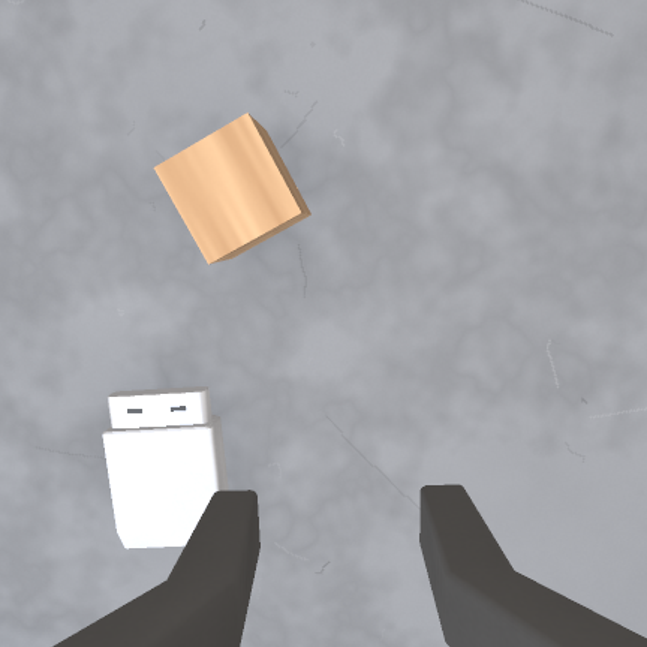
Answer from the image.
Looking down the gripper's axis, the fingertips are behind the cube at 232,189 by 55 millimeters.
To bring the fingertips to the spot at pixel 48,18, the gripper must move 85 millimeters to the left, 111 millimeters up and 89 millimeters forward.
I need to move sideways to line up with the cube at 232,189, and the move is 27 millimeters to the left.
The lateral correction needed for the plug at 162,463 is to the left.
